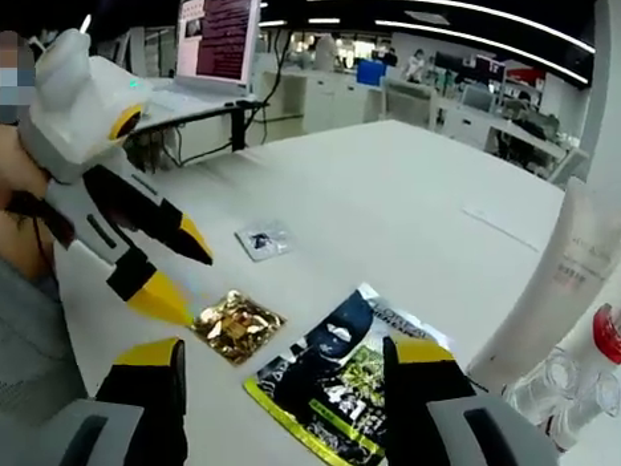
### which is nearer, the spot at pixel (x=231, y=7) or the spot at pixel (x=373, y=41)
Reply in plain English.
The spot at pixel (x=231, y=7) is in front.

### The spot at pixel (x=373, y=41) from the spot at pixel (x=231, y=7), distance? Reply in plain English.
approx 5676 millimetres

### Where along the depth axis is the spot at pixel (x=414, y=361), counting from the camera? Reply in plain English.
Looks like 85 millimetres.

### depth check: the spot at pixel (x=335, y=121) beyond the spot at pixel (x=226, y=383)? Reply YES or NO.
YES

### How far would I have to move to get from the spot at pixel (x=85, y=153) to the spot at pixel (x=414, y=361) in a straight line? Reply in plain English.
The distance is about 185 millimetres.

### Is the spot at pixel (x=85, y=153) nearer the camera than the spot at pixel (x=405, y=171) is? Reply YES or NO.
YES

